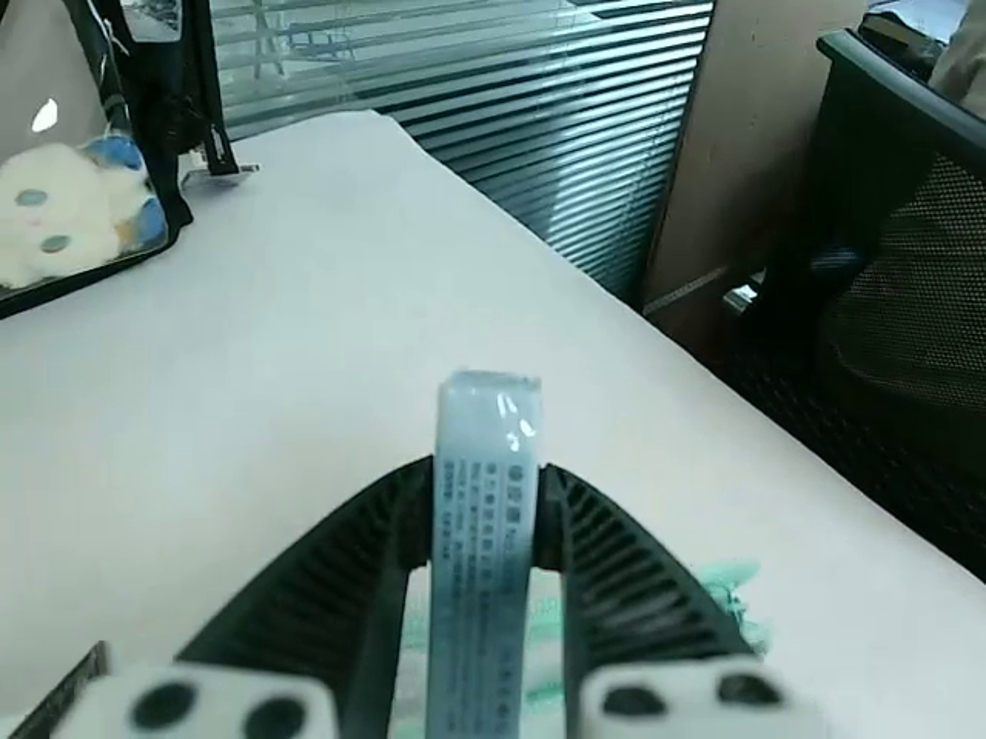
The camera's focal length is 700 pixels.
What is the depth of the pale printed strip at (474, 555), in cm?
12.6
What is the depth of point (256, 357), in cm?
45.4
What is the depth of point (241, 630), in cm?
8.9
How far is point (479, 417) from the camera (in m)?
0.13
